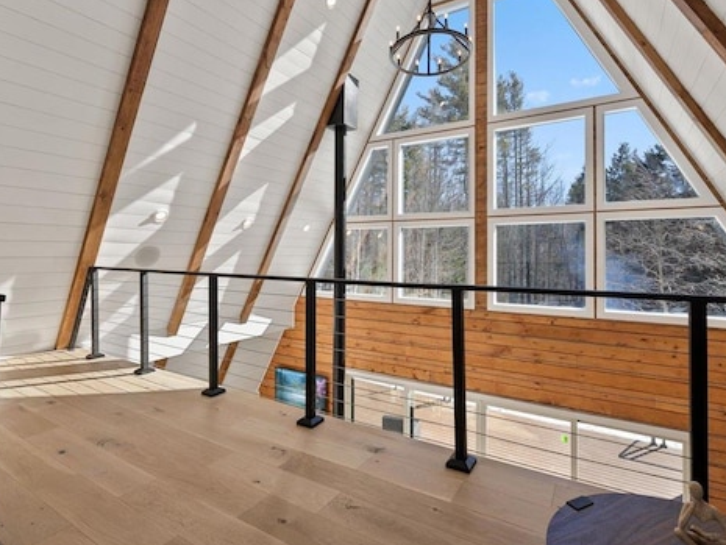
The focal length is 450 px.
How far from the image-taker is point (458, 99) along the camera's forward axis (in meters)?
5.47

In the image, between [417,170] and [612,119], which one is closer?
[612,119]

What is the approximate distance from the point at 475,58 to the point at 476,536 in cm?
518

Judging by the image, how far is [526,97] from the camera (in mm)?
5016

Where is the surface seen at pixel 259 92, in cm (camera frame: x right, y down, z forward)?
(-90, -159, 389)

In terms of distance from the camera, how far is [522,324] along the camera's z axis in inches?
200

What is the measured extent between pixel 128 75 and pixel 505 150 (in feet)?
12.9

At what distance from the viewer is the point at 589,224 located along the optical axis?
466cm

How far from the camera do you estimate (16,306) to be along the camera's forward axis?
3.69 metres

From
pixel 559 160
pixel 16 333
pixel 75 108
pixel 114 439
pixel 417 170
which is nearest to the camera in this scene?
pixel 114 439

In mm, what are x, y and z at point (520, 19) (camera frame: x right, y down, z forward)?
(1840, -2948, 4983)

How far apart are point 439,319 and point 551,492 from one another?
390 centimetres

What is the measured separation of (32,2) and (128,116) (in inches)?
31.6

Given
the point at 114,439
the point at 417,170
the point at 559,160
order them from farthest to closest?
the point at 417,170 → the point at 559,160 → the point at 114,439

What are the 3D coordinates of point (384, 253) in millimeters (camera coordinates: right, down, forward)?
(315, -273, 6174)

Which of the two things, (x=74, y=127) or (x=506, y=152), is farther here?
(x=506, y=152)

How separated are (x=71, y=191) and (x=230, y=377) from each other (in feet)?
14.4

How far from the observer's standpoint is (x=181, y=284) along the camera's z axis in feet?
15.8

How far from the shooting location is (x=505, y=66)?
16.8 feet

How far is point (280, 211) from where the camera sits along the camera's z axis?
5349 mm

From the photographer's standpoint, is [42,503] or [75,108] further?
[75,108]

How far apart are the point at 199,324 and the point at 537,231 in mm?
4147

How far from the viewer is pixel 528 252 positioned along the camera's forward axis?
5.05 meters
